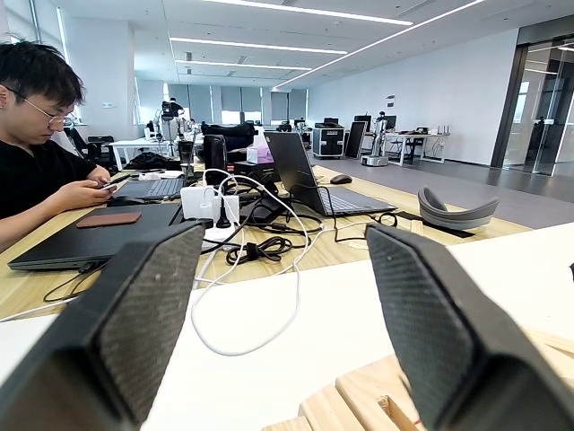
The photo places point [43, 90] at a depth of 28.1 in.
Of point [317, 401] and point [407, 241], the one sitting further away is point [317, 401].
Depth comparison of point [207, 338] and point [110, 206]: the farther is point [110, 206].
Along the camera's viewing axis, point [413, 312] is 2.7 in out.
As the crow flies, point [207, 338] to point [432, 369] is 12.0 in.
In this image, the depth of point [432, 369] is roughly 2.4 in.
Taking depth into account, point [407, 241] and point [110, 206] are 37.5 in apart.
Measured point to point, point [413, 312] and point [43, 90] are 39.5 in apart.
